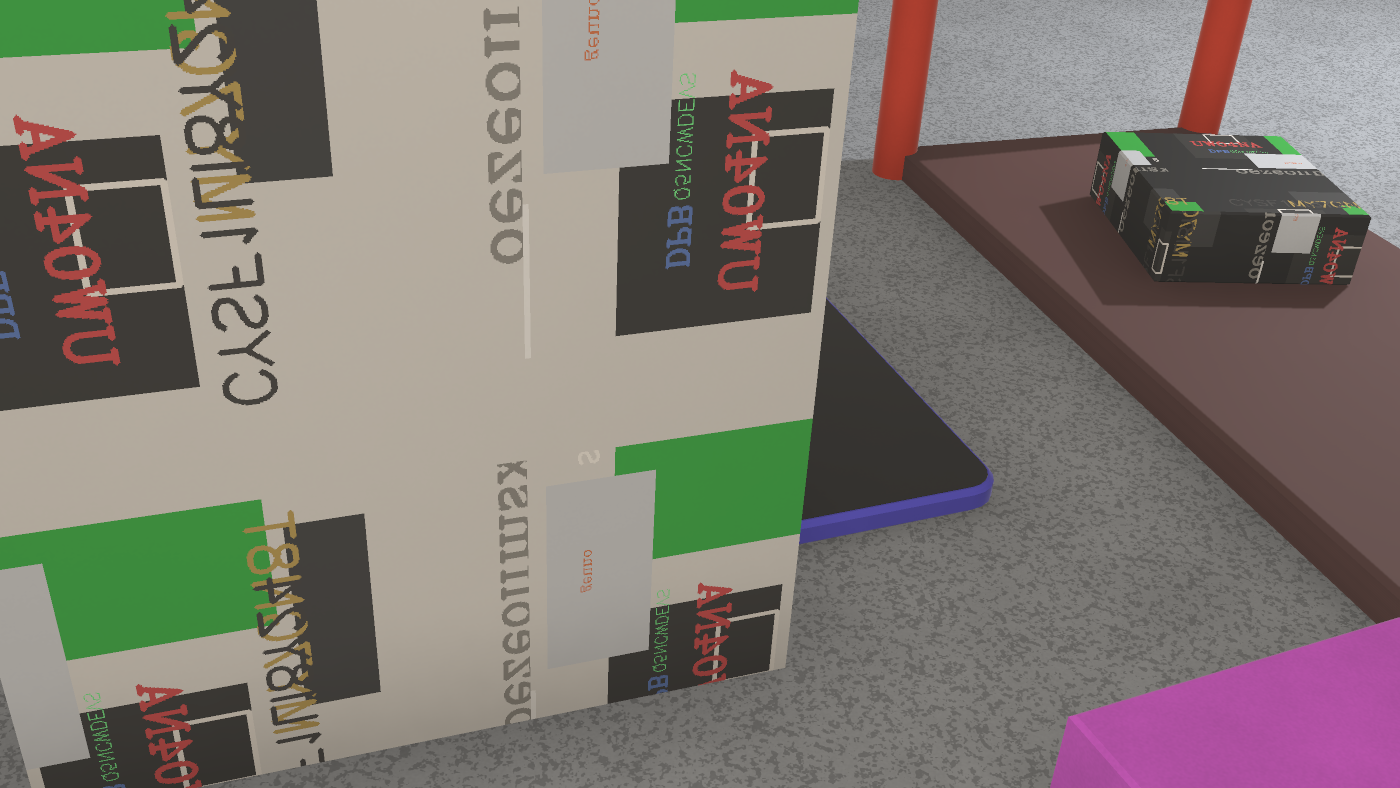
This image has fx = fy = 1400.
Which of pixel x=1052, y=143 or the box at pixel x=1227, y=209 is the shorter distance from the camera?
box at pixel x=1227, y=209
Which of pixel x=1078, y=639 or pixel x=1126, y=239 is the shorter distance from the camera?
pixel x=1078, y=639
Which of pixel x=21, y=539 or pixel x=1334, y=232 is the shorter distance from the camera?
pixel x=21, y=539
